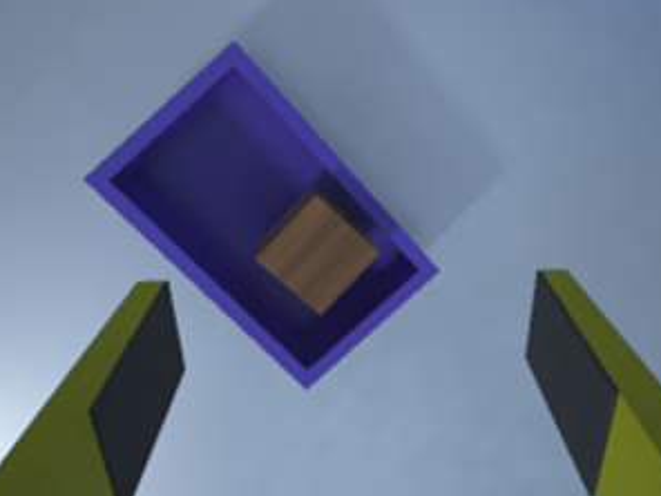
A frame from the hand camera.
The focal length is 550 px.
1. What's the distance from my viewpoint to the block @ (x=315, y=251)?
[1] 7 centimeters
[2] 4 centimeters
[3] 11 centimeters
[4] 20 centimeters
4
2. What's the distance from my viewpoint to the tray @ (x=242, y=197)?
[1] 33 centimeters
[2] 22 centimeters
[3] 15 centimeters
2
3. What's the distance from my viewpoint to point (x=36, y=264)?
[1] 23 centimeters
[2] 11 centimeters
1
